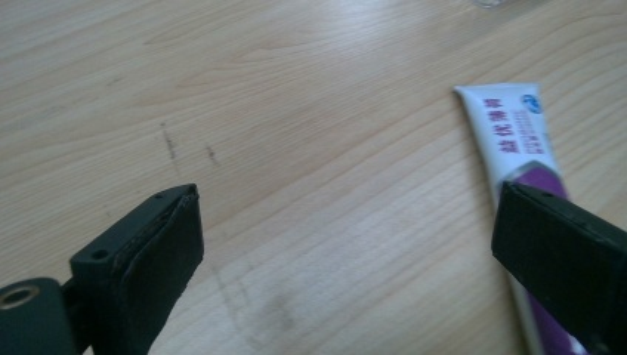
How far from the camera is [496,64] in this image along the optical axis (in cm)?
20.4

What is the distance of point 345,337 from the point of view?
139 mm

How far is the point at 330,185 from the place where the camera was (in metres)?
0.17

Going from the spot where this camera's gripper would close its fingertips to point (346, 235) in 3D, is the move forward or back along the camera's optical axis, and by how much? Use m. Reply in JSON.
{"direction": "forward", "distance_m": 0.046}

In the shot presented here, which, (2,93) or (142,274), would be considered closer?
(142,274)

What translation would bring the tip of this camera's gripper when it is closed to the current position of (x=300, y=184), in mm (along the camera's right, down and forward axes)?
(-17, -4, 61)

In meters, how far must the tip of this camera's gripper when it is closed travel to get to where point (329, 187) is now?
0.06

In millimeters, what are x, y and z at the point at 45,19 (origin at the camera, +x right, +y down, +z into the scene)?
(-218, -128, 259)

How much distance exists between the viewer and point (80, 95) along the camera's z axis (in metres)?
0.22

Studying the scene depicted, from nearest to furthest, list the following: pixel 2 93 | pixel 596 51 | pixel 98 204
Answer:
pixel 98 204 → pixel 596 51 → pixel 2 93

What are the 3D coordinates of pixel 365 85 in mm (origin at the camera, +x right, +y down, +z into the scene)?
(33, -59, 204)

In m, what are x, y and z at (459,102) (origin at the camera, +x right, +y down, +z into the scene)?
(0.087, -0.045, 0.192)

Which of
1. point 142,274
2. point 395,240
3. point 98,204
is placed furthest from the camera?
point 98,204

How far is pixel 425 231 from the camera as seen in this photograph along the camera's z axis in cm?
15.8

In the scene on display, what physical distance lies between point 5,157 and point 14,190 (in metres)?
0.03

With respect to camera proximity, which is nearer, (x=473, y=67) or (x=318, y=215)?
(x=318, y=215)

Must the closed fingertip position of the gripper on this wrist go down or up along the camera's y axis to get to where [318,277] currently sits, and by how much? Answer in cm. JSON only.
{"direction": "down", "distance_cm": 4.0}

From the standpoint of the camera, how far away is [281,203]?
17.1 centimetres

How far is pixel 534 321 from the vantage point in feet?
0.41

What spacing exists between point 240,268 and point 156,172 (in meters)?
0.08

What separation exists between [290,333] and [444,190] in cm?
10.4

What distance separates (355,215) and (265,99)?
9.5 cm

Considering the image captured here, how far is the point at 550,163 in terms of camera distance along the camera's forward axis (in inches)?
5.96

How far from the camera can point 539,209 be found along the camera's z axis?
7.8cm

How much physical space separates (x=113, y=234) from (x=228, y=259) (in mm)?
98

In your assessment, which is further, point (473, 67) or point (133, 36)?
point (133, 36)
